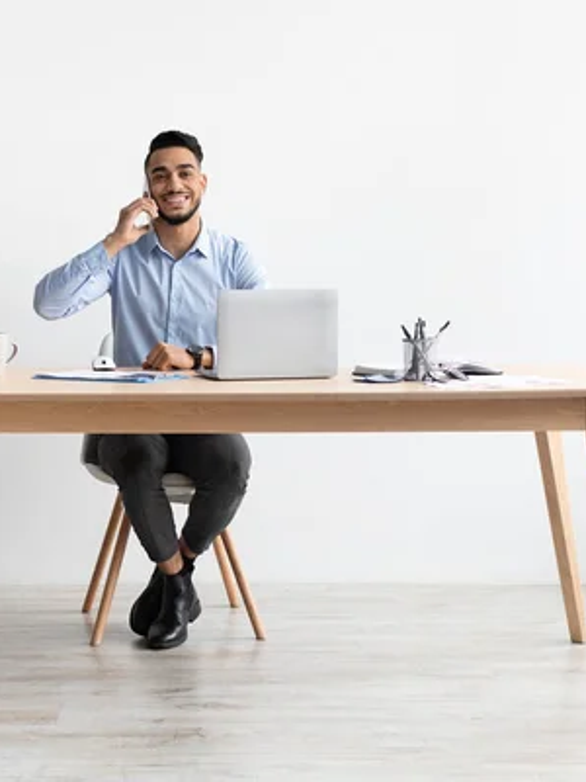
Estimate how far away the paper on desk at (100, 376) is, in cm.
271.7
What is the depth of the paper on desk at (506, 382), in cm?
253.5
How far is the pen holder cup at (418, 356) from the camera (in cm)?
260.6
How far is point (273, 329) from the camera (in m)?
2.604
